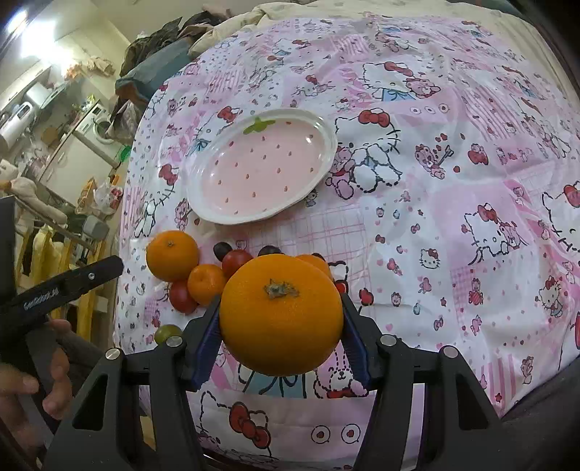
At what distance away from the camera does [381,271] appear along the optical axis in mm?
163

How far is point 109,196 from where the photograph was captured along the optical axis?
1494mm

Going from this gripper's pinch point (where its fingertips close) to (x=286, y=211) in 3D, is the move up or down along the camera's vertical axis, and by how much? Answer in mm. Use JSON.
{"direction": "up", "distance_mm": 67}

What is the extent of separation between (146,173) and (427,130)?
506 mm

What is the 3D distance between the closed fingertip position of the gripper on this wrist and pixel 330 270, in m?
0.064

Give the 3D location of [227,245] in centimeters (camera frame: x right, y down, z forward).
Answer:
(-5.7, 0.5, 23.3)

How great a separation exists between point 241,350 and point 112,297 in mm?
1524

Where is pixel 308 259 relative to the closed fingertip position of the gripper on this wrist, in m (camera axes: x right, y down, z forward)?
(0.021, -0.022, 0.051)

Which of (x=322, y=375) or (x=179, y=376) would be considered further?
(x=322, y=375)

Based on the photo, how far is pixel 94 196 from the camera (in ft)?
4.686

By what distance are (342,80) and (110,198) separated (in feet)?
6.521

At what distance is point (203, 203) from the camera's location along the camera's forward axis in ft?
0.863

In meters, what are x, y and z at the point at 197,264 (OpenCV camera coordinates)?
(-0.095, 0.026, 0.239)

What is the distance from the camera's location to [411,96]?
223mm

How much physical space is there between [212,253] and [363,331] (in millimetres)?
202

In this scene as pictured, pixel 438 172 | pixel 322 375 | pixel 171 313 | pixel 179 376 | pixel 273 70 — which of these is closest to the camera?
pixel 179 376

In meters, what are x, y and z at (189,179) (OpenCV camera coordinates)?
(-0.126, -0.086, 0.282)

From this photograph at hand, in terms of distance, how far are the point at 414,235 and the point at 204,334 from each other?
17.1 cm

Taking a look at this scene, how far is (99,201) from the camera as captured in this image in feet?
4.756

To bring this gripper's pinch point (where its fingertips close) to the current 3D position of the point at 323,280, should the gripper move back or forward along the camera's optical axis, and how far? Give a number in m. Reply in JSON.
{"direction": "back", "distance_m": 0.031}

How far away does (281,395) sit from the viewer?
14.4 centimetres

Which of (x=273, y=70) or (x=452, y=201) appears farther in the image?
(x=273, y=70)

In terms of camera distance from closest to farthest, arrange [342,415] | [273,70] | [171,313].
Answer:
1. [342,415]
2. [171,313]
3. [273,70]

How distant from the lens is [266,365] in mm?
85

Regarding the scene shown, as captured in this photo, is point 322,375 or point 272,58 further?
point 272,58

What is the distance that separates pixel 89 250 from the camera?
3.598ft

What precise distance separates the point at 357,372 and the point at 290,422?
10.8cm
